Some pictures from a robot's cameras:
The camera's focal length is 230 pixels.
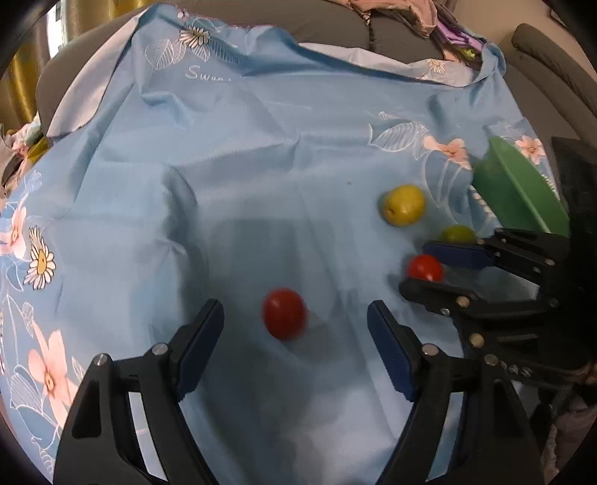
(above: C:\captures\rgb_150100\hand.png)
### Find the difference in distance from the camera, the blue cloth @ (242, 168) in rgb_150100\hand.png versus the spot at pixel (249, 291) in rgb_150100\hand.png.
32 millimetres

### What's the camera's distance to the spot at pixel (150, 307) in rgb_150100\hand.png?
106 millimetres

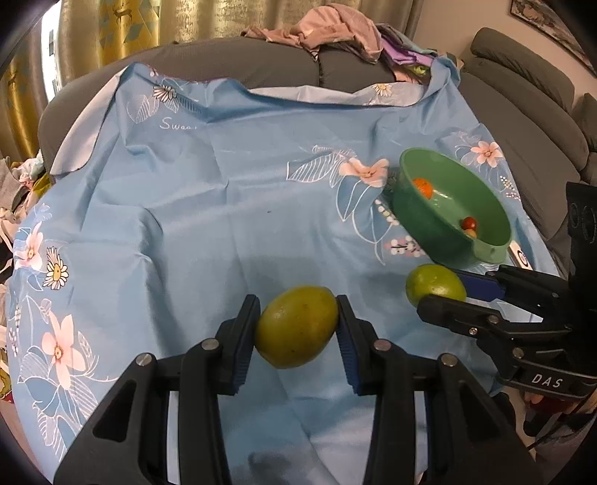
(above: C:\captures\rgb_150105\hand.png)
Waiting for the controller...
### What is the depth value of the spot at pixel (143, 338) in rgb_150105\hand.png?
154 millimetres

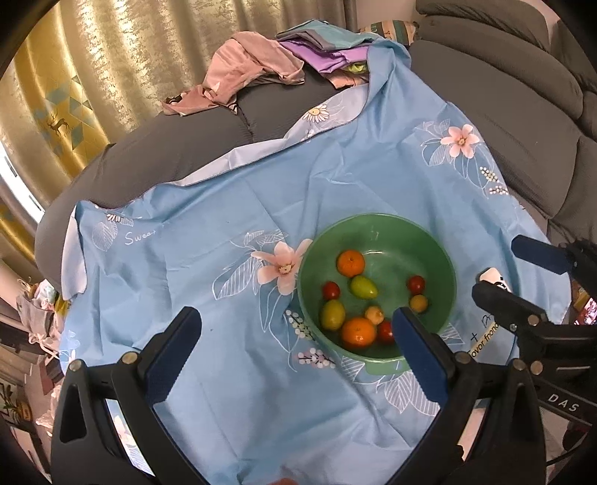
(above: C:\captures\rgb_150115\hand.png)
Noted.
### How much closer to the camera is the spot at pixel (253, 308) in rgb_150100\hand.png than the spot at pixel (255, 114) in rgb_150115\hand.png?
369 millimetres

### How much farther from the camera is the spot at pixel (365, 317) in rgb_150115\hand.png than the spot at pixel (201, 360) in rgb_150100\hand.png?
213 millimetres

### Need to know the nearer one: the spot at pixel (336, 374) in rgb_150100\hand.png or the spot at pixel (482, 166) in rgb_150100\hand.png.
The spot at pixel (336, 374) in rgb_150100\hand.png

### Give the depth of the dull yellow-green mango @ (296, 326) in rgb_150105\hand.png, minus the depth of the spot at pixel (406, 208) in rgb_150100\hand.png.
-76 millimetres

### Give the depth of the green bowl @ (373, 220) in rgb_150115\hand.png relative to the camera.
319 millimetres

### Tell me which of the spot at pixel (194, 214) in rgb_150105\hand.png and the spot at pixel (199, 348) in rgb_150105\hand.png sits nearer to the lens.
The spot at pixel (199, 348) in rgb_150105\hand.png

